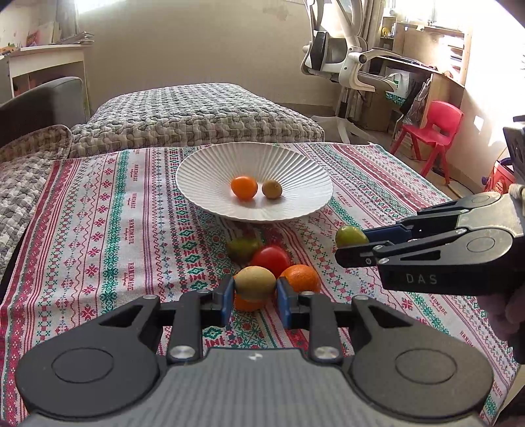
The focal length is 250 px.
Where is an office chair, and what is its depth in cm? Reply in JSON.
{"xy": [341, 55], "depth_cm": 103.1}
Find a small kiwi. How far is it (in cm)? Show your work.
Position in the image: (272, 189)
Endpoints: (261, 189), (282, 189)
Size in pixels = 282 - 261 = 21 px
Physical size ≈ 2.8 cm
Distance from the camera = focal length * physical size / size in pixels = 250 * 2.8 / 21 = 33.3 cm
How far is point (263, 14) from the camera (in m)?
1.413
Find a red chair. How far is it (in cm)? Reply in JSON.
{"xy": [436, 128], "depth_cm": 120.0}
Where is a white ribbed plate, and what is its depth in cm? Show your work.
Position in the image: (196, 170)
Endpoints: (175, 177), (333, 188)
Size in pixels = sqrt((333 - 175)^2 + (188 - 177)^2) = 158 px
Physical size ≈ 20.5 cm
Distance from the camera = focal length * physical size / size in pixels = 250 * 20.5 / 158 = 32.4 cm
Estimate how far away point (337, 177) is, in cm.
42.1
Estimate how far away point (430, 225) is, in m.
0.163
